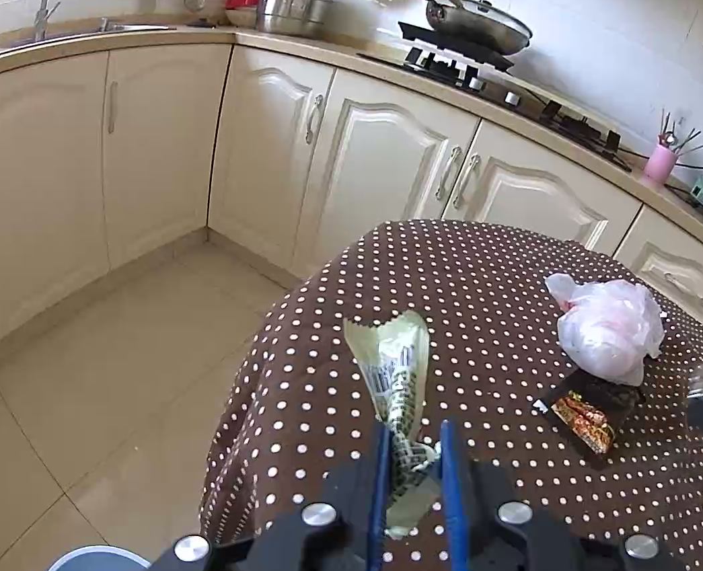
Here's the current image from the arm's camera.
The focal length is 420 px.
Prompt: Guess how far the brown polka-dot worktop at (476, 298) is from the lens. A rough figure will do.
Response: ~295 mm.

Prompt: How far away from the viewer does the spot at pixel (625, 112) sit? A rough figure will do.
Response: ~1044 mm.

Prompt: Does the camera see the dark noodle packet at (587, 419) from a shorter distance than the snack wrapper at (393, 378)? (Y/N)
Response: N.

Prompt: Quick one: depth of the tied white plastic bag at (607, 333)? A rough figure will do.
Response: ~221 mm.

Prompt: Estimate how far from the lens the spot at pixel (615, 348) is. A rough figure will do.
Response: ~213 mm.

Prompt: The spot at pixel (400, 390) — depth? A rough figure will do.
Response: ~134 mm.

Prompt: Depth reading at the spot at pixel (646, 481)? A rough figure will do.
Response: ~174 mm.

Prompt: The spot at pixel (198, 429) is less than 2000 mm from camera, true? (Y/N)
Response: Y.

